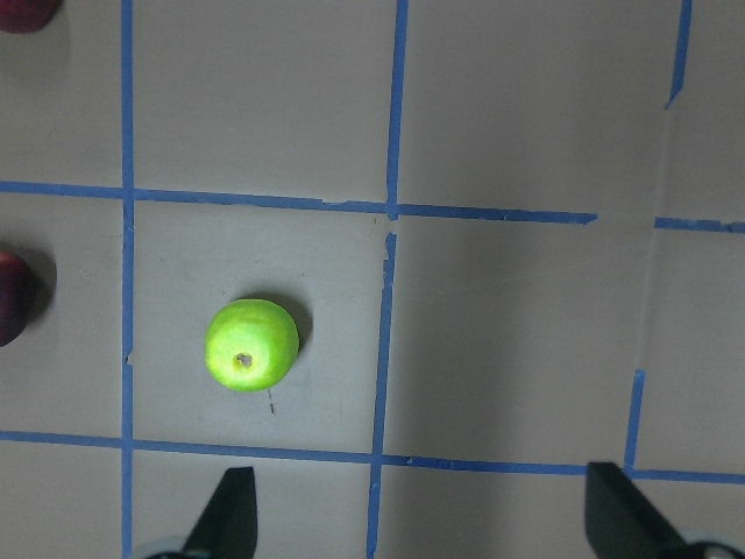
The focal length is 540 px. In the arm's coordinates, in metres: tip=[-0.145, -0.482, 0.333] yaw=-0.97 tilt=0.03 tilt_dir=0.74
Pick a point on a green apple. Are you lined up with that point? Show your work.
Green apple: pixel (252, 342)
Where the gripper would land: (393, 313)
Offset right in the image ≈ -0.117 m
Offset up in the image ≈ -0.013 m
Image right, in the arm's axes = (cos(yaw), sin(yaw)) = (cos(-0.97), sin(-0.97)) = (0.565, -0.825)
Image up, in the arm's axes = (-sin(yaw), cos(yaw)) = (0.825, 0.565)
Move = offset right · image right + offset up · image up = -0.117 · (0.565, -0.825) + (-0.013) · (0.825, 0.565) = (-0.077, 0.089) m
Goal = tip + move = (-0.145, -0.482) + (-0.077, 0.089) = (-0.222, -0.393) m
Distance to move = √((-0.077)² + 0.089²) = 0.118 m
Lined up (within 0.02 m)? 0.118 ≥ 0.02, so no
